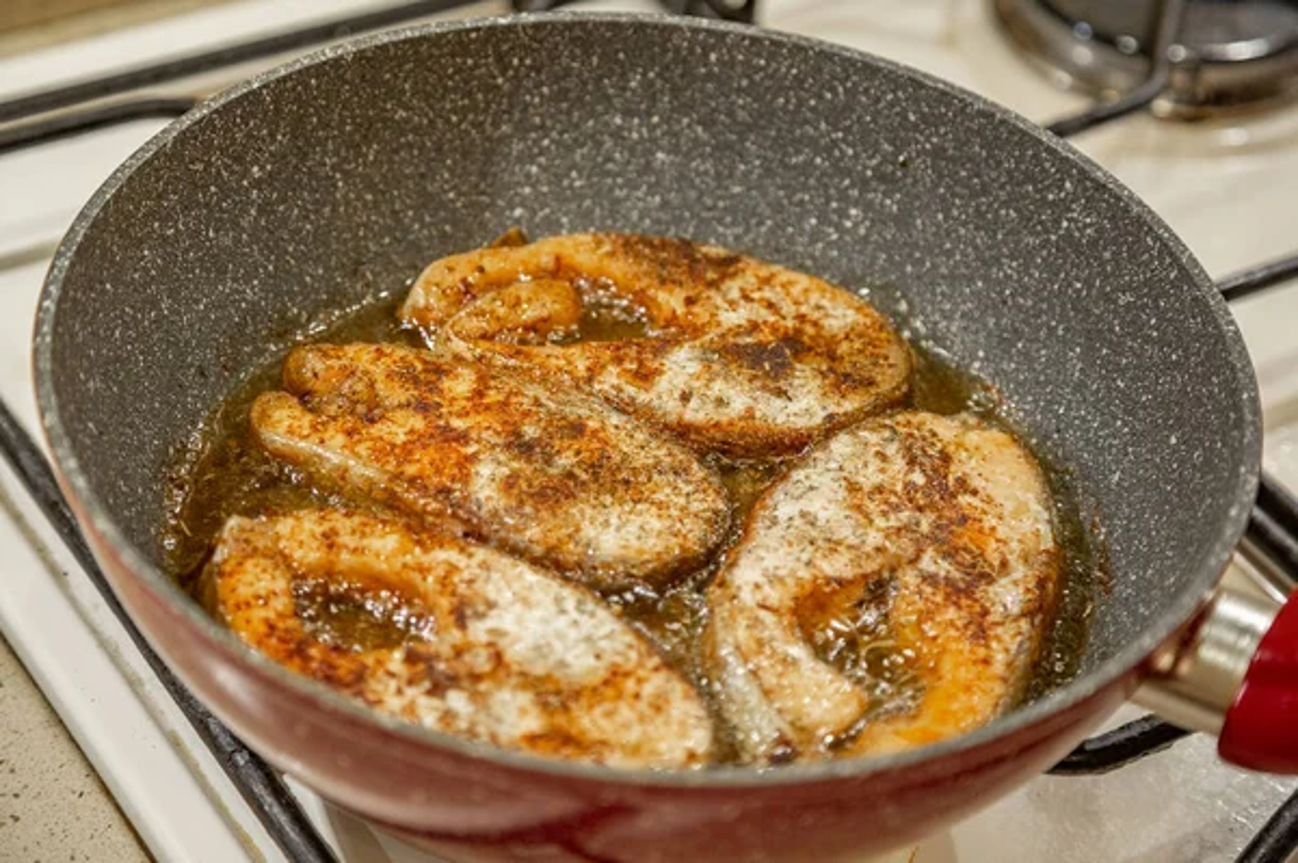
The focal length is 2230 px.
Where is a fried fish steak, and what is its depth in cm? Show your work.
Position in the image: (464, 641)
Edges: (217, 550), (710, 732)
Apparent size = sqrt((710 - 217)^2 + (732 - 550)^2) = 526 px
True size ≈ 12.2 cm
Distance = focal length * true size / apparent size = 2230 * 12.2 / 526 = 51.7 cm
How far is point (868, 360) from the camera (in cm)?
62.1
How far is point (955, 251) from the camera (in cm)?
66.6
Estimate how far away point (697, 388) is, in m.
0.605
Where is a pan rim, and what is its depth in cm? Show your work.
Position in the image: (639, 775)
Edges: (42, 368), (1244, 515)
Apparent size = sqrt((1244 - 42)^2 + (515 - 368)^2) = 1211 px
True size ≈ 25.9 cm
Distance = focal length * true size / apparent size = 2230 * 25.9 / 1211 = 47.7 cm
